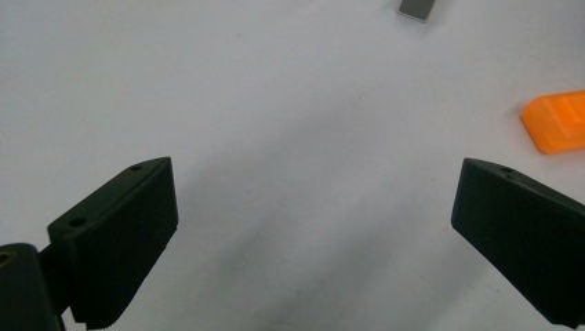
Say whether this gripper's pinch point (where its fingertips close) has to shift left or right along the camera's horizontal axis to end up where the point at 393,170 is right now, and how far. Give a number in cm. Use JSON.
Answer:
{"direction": "right", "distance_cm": 3.7}

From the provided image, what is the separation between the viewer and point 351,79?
15.9 cm

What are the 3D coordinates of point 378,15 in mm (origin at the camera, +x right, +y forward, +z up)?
(51, 178, 90)

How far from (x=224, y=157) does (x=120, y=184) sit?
0.070 m

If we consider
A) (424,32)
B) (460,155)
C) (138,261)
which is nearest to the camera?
(138,261)

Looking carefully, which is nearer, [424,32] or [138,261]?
[138,261]

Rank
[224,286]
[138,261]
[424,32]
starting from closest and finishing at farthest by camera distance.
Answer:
[138,261]
[224,286]
[424,32]

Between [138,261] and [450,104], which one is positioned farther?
[450,104]

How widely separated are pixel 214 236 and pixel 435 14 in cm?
17.7

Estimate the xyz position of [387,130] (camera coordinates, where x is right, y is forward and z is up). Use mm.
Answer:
(46, 146, 17)

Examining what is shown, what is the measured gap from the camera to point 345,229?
12.8 centimetres

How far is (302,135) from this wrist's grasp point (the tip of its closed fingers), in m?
0.039

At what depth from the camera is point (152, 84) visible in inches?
6.30

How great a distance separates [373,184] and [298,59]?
8.0 centimetres

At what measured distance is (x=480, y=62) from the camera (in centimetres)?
16.3

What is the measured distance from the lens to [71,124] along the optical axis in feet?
0.494

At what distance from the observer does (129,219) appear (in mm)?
68

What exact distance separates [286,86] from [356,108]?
0.127ft

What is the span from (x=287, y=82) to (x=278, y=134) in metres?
0.032

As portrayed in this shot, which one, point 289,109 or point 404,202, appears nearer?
point 404,202

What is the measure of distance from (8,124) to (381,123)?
18.8 centimetres

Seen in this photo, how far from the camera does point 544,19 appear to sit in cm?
17.4

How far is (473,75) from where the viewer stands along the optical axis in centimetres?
15.9

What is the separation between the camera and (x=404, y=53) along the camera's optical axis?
0.166 m

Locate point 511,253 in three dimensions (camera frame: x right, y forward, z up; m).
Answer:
(0.056, 0.076, -0.022)

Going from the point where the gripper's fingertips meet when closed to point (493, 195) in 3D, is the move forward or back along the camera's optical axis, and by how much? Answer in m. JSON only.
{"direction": "back", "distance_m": 0.031}

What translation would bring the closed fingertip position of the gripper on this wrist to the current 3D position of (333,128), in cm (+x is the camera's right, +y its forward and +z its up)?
(1.0, 3.6, 2.0)
